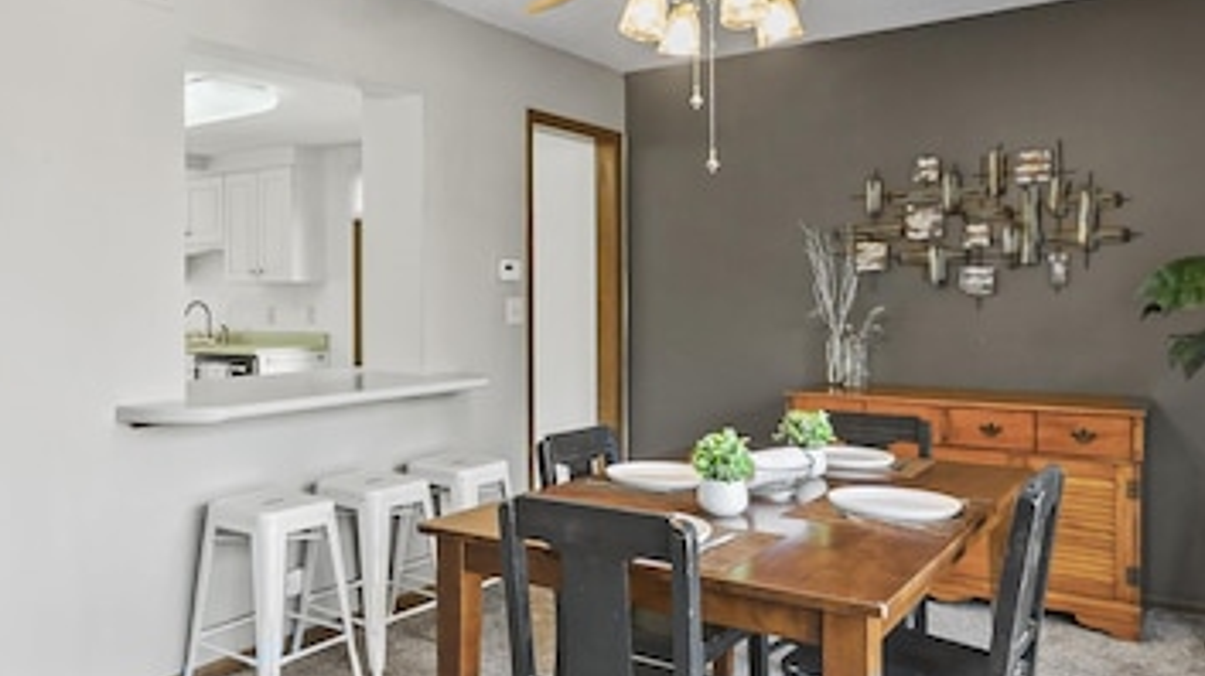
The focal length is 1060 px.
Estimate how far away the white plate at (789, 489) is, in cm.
254.1
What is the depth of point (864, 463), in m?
2.86
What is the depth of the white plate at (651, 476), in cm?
267.4
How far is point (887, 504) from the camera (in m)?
2.31
